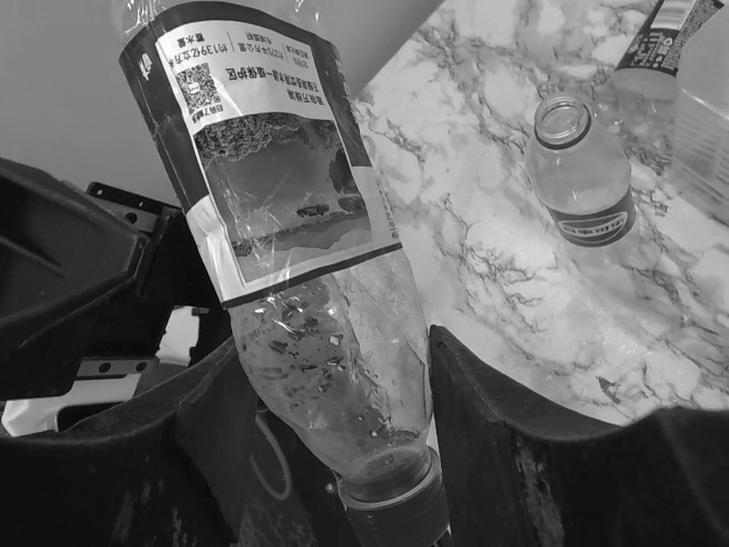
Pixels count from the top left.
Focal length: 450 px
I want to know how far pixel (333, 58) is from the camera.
Around 12.4 cm.

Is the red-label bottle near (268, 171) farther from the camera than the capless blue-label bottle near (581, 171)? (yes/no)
No.

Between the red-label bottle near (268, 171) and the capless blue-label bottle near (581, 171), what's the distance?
Around 23.1 cm.

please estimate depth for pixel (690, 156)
Around 34.4 cm.

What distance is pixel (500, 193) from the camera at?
Around 50.6 cm.

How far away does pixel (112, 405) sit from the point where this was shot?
Around 24.5 cm.

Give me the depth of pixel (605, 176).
Around 27.2 cm.

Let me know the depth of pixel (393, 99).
Around 63.1 cm.

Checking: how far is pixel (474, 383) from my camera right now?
Around 9.1 cm.

